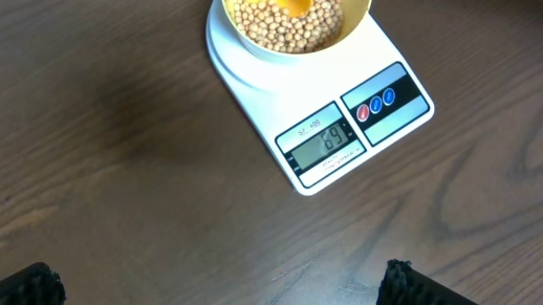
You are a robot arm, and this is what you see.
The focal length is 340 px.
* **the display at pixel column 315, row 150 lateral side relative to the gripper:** right
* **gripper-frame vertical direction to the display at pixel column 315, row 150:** down
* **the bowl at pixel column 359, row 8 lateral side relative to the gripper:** right
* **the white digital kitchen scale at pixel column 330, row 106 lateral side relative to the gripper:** right
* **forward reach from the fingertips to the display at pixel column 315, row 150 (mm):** 214
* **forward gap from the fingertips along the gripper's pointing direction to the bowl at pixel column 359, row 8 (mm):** 236
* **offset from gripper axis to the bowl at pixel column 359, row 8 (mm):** 112 right, then 66 up
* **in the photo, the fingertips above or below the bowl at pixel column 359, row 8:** below
